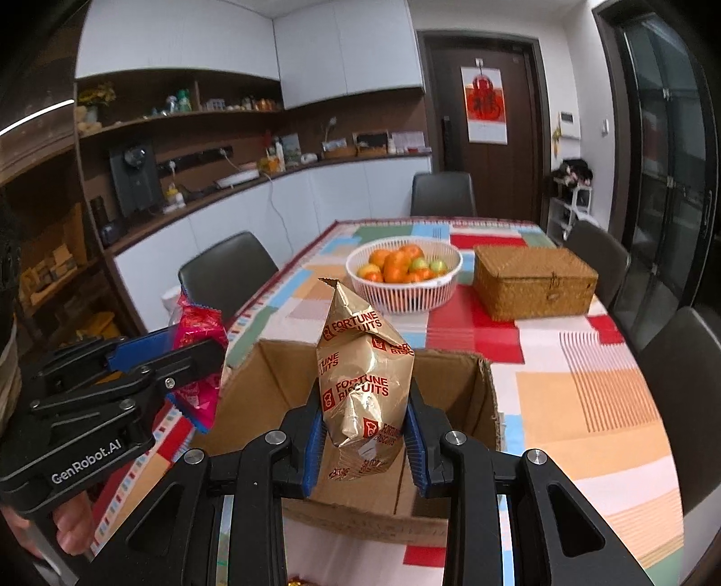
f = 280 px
[request] What's the z-distance of the patchwork tablecloth at pixel 586,406 from the camera?
[1] 13.6 centimeters
[2] 29.3 centimeters
[reply] 2
[request] What's the z-distance of the spot at pixel 267,395 from the camera?
[1] 53.9 centimeters
[2] 29.2 centimeters
[3] 99.4 centimeters
[reply] 2
[request] The spot at pixel 561,410 vs the spot at pixel 364,361: is the first one nearer the camera?
[1] No
[2] Yes
[reply] 1
[request] How much deeper does the spot at pixel 579,202 sit in the image than the spot at pixel 306,292?
[1] 77.0 centimeters
[2] 48.8 centimeters
[reply] 1
